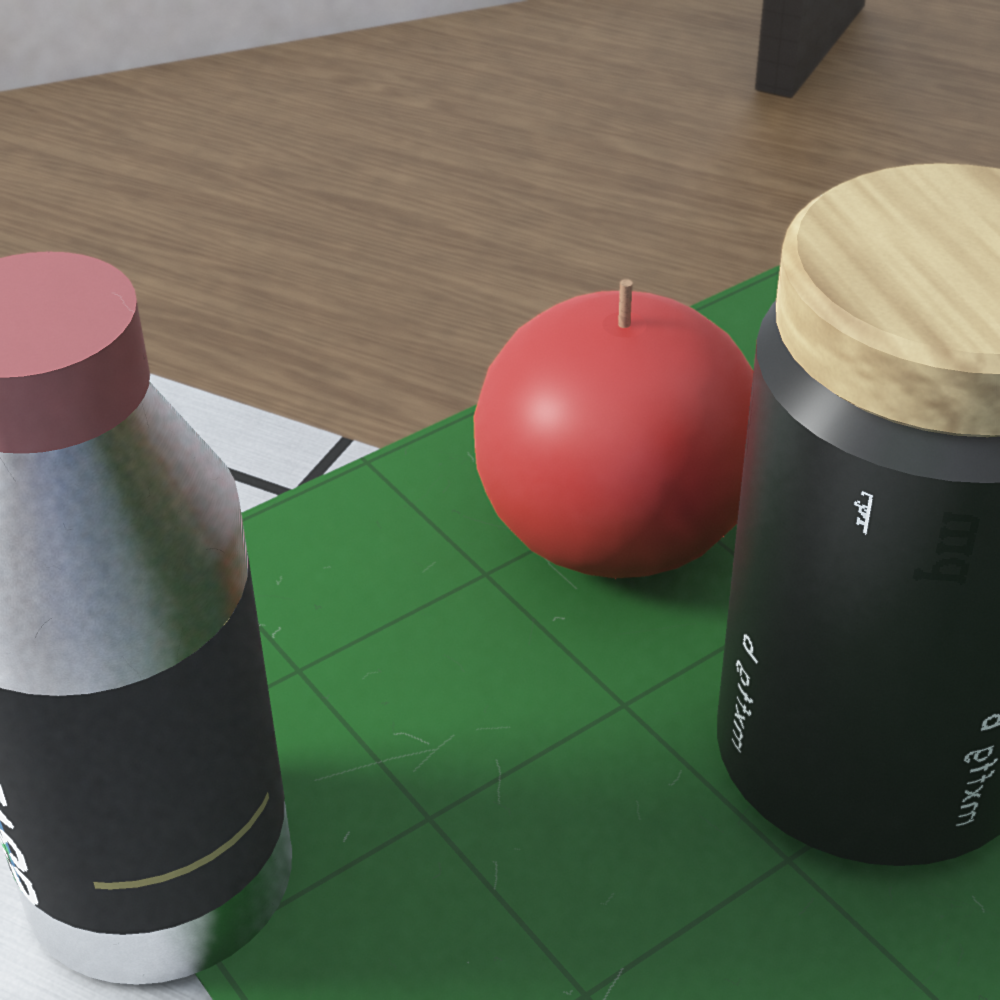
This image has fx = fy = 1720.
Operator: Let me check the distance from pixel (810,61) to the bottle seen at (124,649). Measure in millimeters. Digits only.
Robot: 2409
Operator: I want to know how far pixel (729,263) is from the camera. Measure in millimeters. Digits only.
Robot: 2168
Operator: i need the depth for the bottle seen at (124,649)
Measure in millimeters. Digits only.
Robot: 249
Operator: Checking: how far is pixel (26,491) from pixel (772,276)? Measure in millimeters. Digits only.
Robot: 272
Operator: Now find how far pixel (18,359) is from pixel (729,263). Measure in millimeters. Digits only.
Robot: 1991
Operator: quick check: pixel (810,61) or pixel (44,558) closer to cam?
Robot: pixel (44,558)
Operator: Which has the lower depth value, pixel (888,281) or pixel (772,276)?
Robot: pixel (888,281)
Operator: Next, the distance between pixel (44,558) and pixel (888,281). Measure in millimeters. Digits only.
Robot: 129
